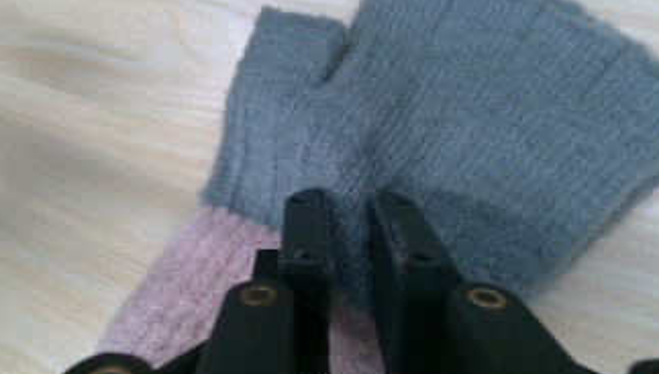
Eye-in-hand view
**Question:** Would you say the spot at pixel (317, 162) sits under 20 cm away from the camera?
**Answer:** Yes

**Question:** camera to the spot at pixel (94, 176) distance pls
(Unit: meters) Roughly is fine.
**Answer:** Around 0.17 m

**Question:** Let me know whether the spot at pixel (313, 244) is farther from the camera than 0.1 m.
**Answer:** No

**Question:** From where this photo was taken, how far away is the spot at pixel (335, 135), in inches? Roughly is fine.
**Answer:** Around 4 in

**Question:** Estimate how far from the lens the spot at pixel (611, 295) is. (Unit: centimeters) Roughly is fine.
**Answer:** Around 12 cm

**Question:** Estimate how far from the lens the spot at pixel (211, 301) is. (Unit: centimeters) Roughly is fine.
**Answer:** Around 10 cm

